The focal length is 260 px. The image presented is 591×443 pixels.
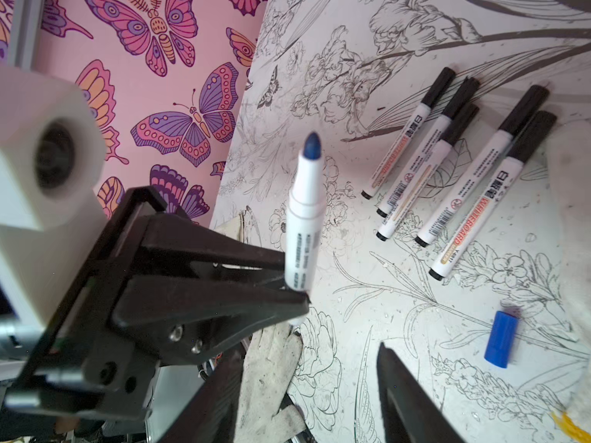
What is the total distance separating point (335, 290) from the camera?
318 mm

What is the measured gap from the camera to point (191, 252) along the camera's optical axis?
4.78 inches

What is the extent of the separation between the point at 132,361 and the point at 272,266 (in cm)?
6.9

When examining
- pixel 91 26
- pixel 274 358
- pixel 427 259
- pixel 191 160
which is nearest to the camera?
pixel 427 259

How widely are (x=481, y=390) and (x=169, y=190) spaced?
2.344ft

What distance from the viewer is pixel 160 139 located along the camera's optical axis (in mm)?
644

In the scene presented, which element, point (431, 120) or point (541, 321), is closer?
point (541, 321)

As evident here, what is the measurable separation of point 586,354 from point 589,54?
7.29 inches

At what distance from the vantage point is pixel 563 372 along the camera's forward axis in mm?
157

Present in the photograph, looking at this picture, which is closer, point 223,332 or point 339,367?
point 223,332

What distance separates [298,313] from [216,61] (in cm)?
69.9

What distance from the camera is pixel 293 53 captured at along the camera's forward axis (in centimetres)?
47.5

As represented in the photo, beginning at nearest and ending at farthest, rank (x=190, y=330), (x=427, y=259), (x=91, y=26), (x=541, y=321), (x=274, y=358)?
(x=190, y=330), (x=541, y=321), (x=427, y=259), (x=274, y=358), (x=91, y=26)

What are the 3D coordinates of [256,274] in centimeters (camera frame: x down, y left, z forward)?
(2.4, 1.9, 12.8)

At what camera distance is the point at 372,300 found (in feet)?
0.903

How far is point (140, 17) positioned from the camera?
55.4 centimetres

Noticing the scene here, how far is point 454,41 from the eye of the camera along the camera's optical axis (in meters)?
0.241

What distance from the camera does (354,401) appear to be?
0.899 ft

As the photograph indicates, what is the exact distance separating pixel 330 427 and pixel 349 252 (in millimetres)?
187

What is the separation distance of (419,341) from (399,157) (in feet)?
0.560

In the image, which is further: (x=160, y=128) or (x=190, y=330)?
(x=160, y=128)

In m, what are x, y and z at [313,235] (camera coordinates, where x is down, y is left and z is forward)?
(0.004, -0.006, 0.087)

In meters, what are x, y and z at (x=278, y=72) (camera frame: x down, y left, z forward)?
(-0.275, 0.033, 0.511)
